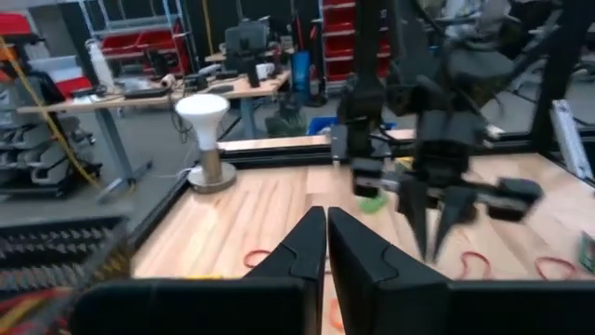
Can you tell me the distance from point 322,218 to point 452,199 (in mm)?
251

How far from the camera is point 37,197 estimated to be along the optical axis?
2.497 metres

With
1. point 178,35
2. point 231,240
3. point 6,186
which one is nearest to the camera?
point 231,240

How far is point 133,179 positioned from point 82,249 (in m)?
2.746

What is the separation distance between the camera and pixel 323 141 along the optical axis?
30.14 inches

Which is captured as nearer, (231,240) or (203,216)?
(231,240)

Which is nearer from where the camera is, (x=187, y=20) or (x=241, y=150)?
(x=241, y=150)

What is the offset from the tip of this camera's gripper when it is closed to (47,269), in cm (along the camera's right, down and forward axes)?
(-17.7, 4.7, 8.8)

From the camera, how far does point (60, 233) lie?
19.1 centimetres

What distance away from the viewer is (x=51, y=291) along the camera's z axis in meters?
0.201

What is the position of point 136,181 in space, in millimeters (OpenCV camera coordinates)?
(-1427, 102, 2609)

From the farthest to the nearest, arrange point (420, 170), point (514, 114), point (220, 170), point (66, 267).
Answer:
1. point (514, 114)
2. point (220, 170)
3. point (420, 170)
4. point (66, 267)

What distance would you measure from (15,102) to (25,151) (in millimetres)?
385

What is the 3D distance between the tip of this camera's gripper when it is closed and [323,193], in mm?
445

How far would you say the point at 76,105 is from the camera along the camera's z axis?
6.380ft

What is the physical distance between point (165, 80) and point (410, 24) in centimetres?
212.6

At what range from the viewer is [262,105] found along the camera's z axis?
291.5cm

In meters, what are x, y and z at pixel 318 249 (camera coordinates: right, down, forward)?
(0.004, 0.019, 0.073)

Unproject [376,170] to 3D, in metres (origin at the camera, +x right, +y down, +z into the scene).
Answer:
(0.084, 0.001, 0.330)

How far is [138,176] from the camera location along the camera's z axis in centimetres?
268.0

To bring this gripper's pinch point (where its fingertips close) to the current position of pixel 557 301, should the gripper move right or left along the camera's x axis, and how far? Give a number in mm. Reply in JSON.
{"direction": "right", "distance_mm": 20}

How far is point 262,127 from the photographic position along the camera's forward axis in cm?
273.9

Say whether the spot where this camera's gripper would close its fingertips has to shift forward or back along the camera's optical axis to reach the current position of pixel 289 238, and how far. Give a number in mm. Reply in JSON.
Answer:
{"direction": "back", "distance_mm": 31}

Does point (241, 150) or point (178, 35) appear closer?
point (241, 150)

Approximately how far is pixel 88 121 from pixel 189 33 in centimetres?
166.8

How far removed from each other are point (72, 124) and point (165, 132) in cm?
120.3

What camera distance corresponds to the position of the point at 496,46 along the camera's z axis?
0.326 meters
